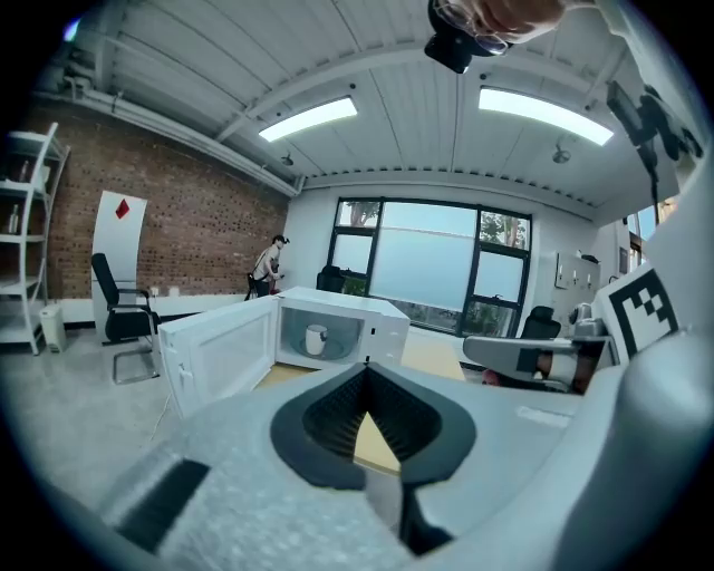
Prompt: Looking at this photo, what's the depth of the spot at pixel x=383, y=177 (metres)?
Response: 2.472 metres

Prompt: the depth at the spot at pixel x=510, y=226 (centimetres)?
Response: 208.1 centimetres

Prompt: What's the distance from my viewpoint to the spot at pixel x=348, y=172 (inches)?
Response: 106.2 inches

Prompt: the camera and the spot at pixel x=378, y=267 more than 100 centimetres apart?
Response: yes

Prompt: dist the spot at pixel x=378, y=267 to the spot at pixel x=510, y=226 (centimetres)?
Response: 231.3 centimetres

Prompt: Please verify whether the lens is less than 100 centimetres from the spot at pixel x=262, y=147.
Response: no

